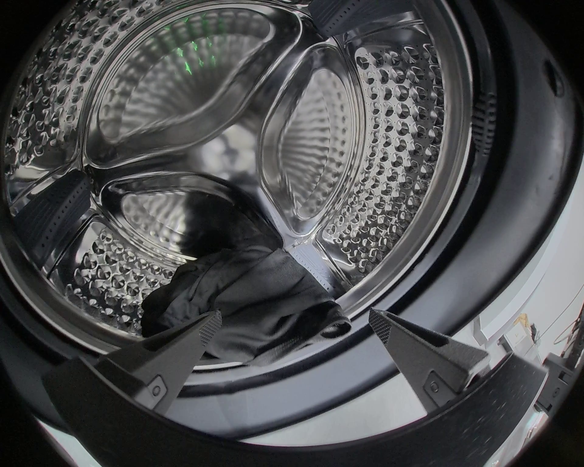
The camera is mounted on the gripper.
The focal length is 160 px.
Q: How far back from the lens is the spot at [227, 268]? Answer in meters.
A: Roughly 0.204m from the viewpoint.
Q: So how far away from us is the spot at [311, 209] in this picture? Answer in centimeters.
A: I'd estimate 34.7cm.
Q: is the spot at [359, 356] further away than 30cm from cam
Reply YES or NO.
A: NO
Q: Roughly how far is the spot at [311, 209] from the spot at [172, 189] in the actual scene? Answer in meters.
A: It comes to 0.269m.
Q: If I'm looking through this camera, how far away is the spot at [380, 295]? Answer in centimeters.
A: 14.4cm, roughly.
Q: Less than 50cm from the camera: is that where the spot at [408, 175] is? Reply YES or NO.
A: YES
